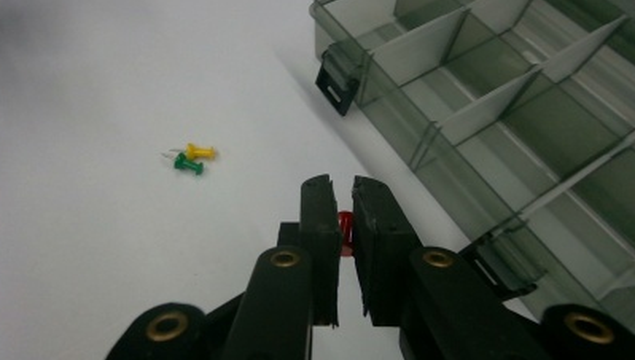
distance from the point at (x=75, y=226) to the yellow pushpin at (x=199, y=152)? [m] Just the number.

0.070

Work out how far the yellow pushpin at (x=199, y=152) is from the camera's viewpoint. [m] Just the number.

0.180

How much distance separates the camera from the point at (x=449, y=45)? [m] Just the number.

0.198

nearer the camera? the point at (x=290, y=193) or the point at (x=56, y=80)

point at (x=290, y=193)

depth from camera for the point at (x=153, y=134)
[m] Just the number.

0.190

